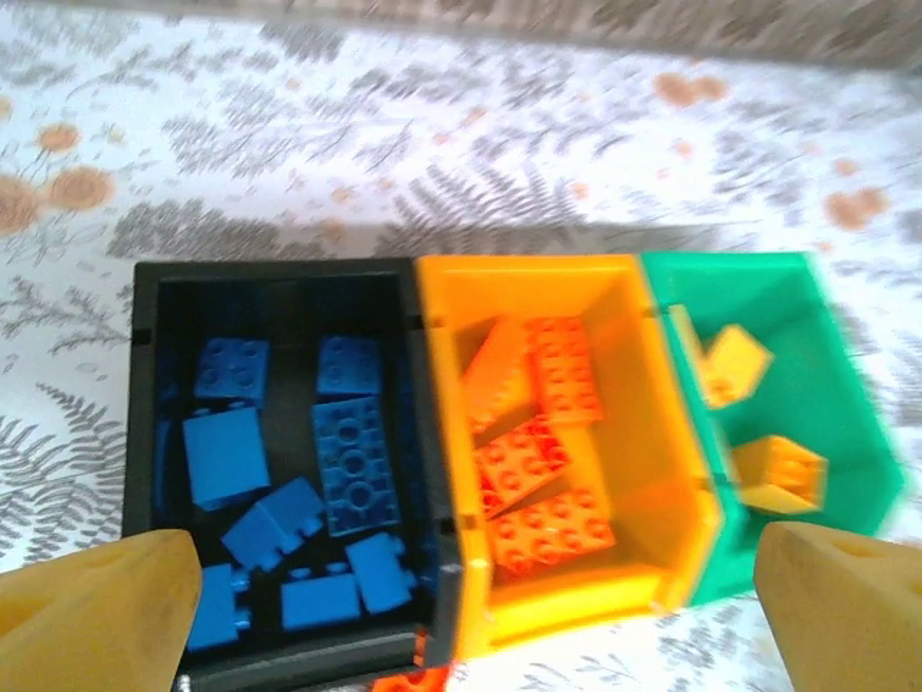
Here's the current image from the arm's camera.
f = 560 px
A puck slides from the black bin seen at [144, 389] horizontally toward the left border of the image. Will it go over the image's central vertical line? no
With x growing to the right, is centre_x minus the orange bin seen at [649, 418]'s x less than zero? yes
